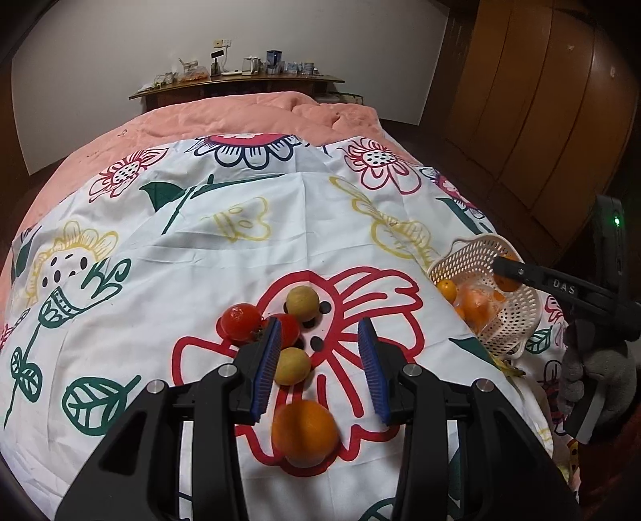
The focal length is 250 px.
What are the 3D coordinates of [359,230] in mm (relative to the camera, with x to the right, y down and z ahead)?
(41, -33, 246)

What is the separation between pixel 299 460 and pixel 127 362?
0.425 feet

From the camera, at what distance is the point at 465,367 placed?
150 mm

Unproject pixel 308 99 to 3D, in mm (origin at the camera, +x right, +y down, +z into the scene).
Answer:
(-45, -775, 985)

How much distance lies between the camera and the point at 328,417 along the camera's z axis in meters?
0.12

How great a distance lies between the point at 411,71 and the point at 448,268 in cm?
327.3

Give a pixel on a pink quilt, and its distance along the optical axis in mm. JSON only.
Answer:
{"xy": [248, 116], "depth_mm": 631}

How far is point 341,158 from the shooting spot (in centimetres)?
44.4

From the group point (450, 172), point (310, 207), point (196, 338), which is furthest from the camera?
point (450, 172)

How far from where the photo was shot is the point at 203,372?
0.14 metres

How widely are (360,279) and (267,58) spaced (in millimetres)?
2453

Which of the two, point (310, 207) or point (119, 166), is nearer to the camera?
point (310, 207)

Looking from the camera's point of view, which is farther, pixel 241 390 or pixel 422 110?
pixel 422 110

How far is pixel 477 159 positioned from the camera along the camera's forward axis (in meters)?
1.62

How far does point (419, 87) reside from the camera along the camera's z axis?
2467 mm

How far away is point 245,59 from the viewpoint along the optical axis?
1605 mm

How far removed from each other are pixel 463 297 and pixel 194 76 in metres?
2.52

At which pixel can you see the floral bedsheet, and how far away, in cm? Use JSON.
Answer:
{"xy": [200, 248], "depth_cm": 21.6}

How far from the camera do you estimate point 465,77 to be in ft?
4.58

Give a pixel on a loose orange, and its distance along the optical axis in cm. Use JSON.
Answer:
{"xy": [304, 432], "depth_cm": 10.7}
